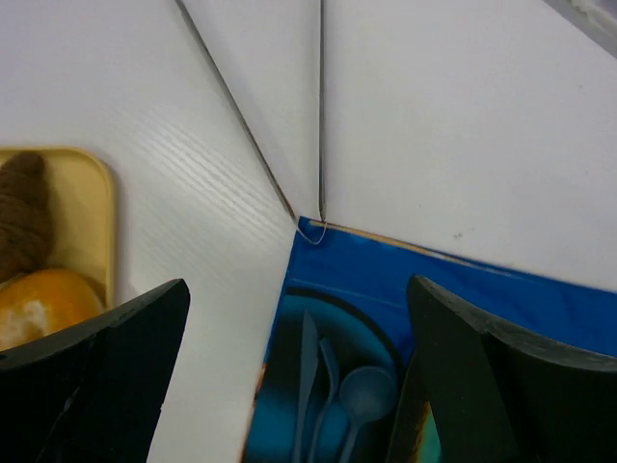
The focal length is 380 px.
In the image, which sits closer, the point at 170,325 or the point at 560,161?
the point at 170,325

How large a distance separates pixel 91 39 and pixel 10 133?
0.092 meters

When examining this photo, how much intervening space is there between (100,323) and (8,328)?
0.642 ft

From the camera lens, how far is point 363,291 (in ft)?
0.896

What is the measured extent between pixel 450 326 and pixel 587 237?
255 millimetres

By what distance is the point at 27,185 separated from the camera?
24.9 centimetres

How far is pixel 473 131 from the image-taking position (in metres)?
0.291

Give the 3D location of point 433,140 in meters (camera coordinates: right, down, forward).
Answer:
(0.094, -0.072, 0.290)

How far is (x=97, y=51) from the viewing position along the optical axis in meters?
0.285

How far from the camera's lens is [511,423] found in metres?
0.073

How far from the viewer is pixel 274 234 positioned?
281mm

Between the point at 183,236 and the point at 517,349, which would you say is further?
the point at 183,236

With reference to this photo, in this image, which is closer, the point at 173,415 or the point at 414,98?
the point at 173,415

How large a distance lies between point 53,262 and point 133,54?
164 mm

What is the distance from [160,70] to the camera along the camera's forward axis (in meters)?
0.285

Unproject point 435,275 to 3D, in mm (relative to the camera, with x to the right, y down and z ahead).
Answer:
(90, 30, 275)

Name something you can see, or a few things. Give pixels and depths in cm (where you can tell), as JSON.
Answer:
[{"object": "ring", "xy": [39, 304]}, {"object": "blue placemat", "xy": [463, 284], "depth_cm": 27.4}]

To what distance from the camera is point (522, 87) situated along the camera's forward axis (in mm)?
295
